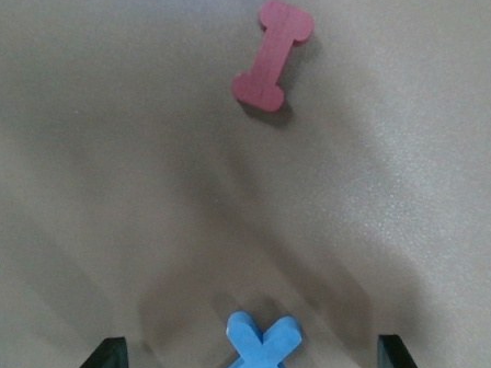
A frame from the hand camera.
To line the gripper up with the blue cross seen at (x=259, y=365), it needs to move 0.1 inches right.
The distance between the lens and the blue cross seen at (x=259, y=365) is 5.6 inches.
